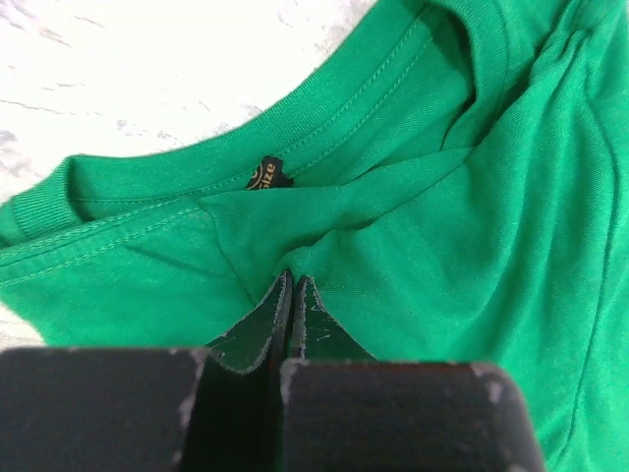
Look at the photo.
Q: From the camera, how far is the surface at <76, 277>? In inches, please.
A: About 5.0 inches.
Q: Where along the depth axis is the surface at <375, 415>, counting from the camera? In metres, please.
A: It's 0.030 metres away.
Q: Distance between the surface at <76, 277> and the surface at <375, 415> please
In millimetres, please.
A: My estimate is 128 millimetres.
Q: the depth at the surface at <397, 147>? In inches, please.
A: It's about 5.8 inches away.
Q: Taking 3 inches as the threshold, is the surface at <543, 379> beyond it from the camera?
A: yes
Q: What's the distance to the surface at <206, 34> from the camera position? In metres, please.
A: Estimated at 0.131 metres.
